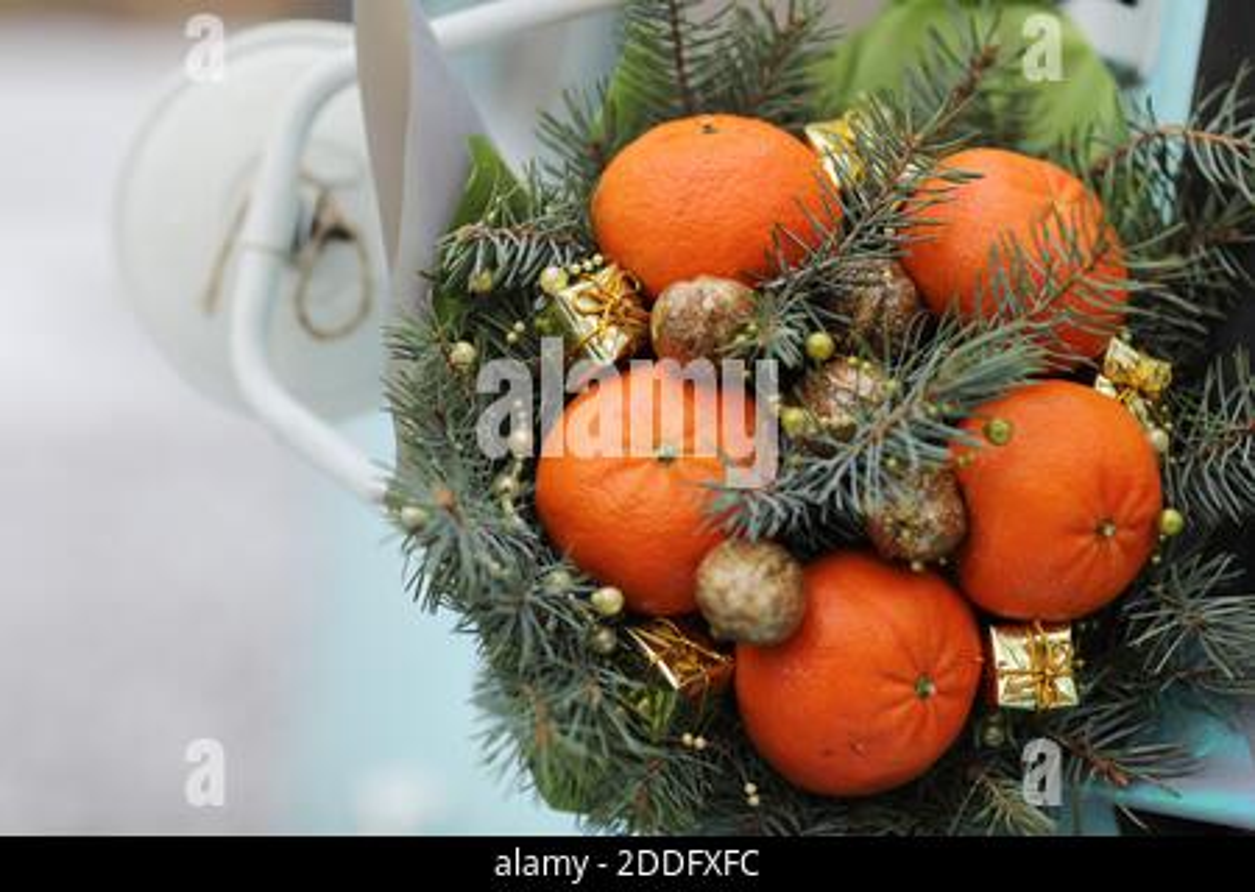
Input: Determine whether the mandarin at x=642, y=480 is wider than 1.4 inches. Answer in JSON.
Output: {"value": true}
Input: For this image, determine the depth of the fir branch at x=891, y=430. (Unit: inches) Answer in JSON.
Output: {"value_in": 20.5}
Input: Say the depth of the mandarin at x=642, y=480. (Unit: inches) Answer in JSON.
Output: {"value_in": 20.9}
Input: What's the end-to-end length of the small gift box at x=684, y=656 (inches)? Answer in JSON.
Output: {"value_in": 1.1}
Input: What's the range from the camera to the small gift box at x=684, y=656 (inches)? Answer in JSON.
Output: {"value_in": 21.7}
